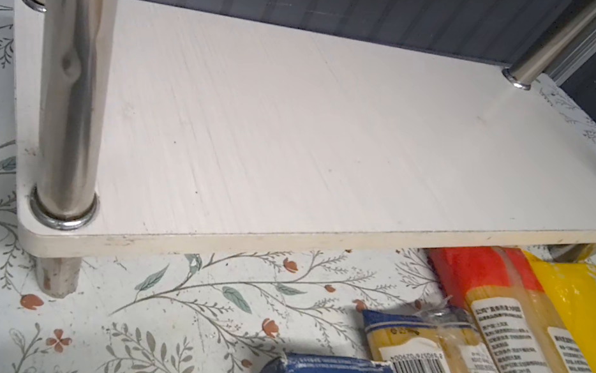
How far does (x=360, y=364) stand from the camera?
241mm

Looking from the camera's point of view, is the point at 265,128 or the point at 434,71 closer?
the point at 265,128

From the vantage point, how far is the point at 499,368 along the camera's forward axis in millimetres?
317

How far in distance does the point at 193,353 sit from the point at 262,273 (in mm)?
79

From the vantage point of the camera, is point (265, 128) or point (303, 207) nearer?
point (303, 207)

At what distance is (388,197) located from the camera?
29.7 centimetres

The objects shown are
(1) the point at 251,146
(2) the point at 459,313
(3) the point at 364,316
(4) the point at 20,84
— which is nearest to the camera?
(4) the point at 20,84

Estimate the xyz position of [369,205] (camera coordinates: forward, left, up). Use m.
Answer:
(0.283, -0.039, -0.012)

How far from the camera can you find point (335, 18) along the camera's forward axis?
0.633 meters

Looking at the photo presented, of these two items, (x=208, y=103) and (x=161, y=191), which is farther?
(x=208, y=103)

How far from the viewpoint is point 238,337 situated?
0.824 feet

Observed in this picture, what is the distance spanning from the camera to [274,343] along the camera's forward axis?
0.262 m

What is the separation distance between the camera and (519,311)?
0.349m

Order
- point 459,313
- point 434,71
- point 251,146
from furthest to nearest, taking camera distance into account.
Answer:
point 434,71 → point 459,313 → point 251,146

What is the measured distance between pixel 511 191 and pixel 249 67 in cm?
21.0

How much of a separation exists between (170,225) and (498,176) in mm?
273

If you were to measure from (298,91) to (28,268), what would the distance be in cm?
21.7

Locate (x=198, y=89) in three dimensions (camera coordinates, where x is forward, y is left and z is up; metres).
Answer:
(0.279, 0.065, 0.057)

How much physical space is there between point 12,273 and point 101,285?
50 millimetres

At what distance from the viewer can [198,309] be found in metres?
0.250

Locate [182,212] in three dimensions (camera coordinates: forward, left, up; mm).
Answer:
(207, 57, -12)

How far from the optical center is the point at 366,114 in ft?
1.157

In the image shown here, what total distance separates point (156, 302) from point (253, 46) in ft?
0.649
